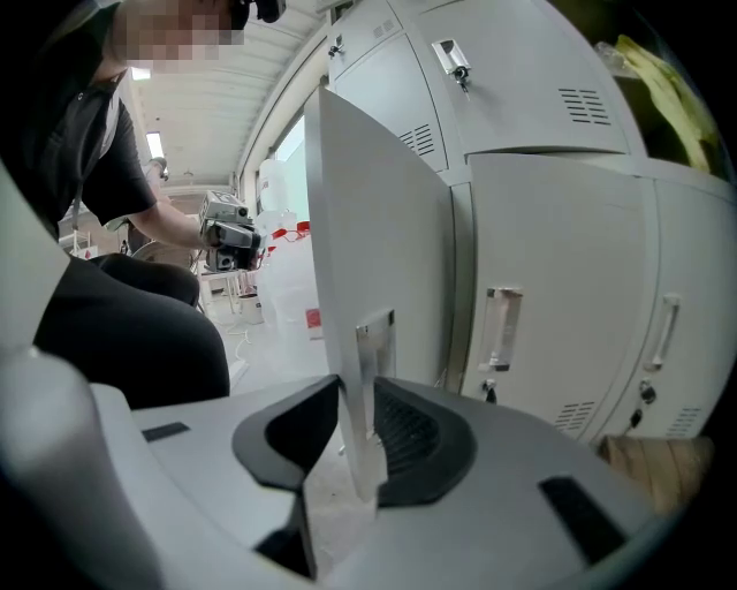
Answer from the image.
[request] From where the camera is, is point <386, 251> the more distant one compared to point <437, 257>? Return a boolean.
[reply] False
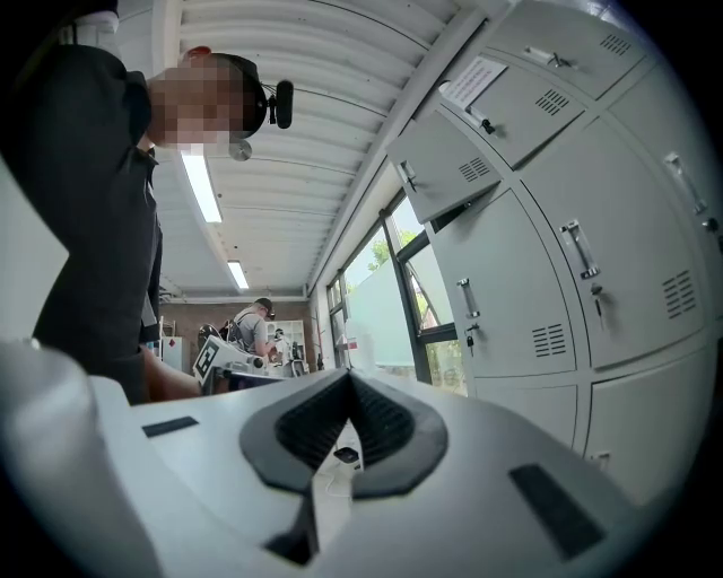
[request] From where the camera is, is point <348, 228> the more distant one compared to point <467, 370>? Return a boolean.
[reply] True
